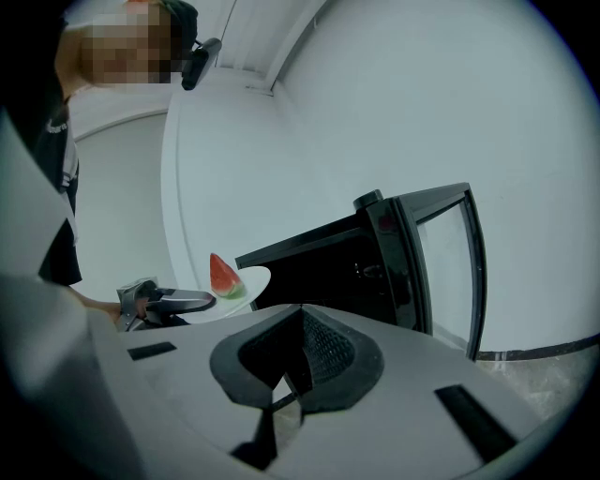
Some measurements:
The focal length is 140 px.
Which is the far one, the spot at pixel <233, 207> or the plate?
spot at pixel <233, 207>
farther from camera: the spot at pixel <332, 127> or the spot at pixel <220, 267>?
spot at pixel <332, 127>
